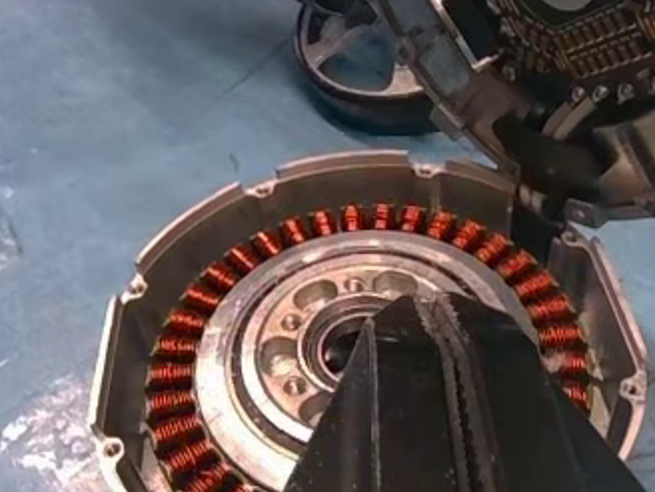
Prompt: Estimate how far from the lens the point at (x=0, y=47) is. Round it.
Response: 28 cm

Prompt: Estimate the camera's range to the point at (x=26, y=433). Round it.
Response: 17 cm

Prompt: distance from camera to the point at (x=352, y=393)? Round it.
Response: 8 cm

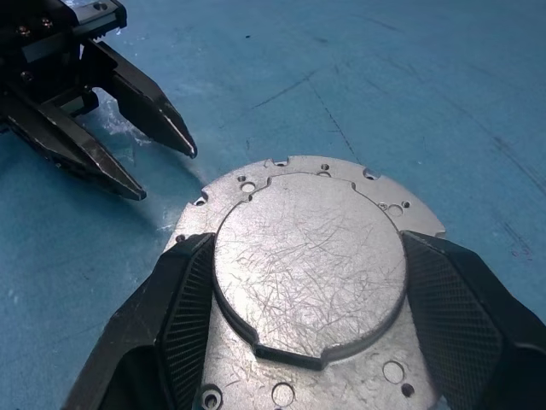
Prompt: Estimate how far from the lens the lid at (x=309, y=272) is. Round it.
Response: 9 cm

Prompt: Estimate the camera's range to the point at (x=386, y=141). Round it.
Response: 20 cm

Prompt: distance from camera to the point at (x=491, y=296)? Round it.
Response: 7 cm

